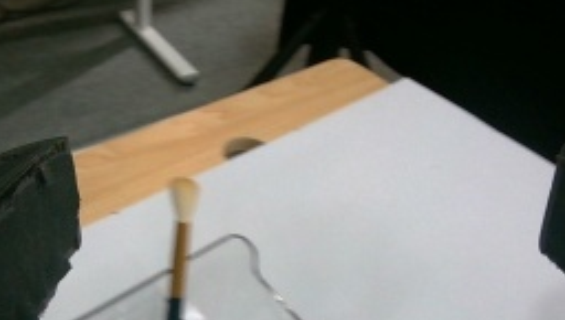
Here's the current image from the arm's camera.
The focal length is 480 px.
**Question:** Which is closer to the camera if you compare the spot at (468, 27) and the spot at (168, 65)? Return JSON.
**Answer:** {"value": "spot at (468, 27)"}

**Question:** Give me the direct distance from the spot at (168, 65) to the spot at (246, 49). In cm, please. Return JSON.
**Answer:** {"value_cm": 35}

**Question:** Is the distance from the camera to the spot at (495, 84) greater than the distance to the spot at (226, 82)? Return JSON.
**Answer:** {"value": false}

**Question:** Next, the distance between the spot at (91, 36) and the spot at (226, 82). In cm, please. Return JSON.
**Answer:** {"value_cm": 54}

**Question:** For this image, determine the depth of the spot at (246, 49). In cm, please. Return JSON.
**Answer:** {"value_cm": 183}

